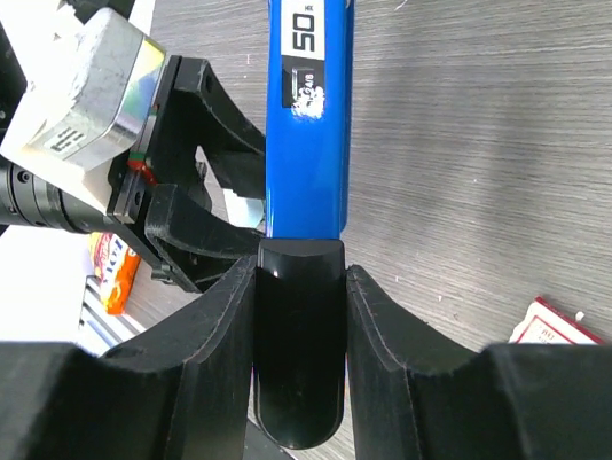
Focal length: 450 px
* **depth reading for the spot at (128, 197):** 18.9 cm
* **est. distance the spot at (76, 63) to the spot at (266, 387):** 11.7 cm
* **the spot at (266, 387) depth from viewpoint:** 13.1 cm
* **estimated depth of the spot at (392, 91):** 32.4 cm
